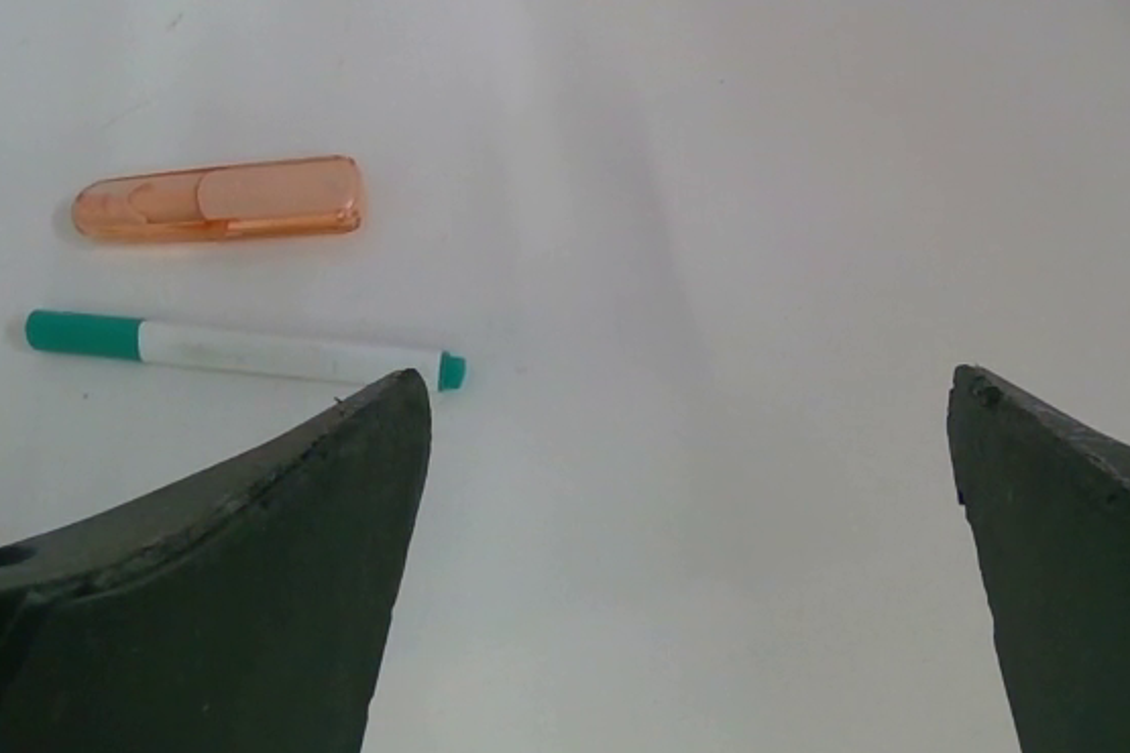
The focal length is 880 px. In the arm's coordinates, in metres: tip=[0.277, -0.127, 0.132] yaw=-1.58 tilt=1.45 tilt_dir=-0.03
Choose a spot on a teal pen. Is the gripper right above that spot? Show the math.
Teal pen: at (239, 349)
Where the gripper would land: (609, 574)
Gap right in the picture ≈ -0.116 m
Gap up in the picture ≈ 0.060 m
Picture right, in the arm's axes = (cos(yaw), sin(yaw)) = (cos(-1.58), sin(-1.58)) = (-0.009, -1.000)
Picture up, in the arm's axes = (-sin(yaw), cos(yaw)) = (1.000, -0.009)
Move = gap right × picture right + gap up × picture up = -0.116 × (-0.009, -1.000) + 0.060 × (1.000, -0.009) = (0.061, 0.115) m
Target = tip + move = (0.277, -0.127) + (0.061, 0.115) = (0.338, -0.012) m
Distance to move = √(0.061² + 0.115²) = 0.130 m
Lined up (within 0.02 m)? 0.130 ≥ 0.02, so no
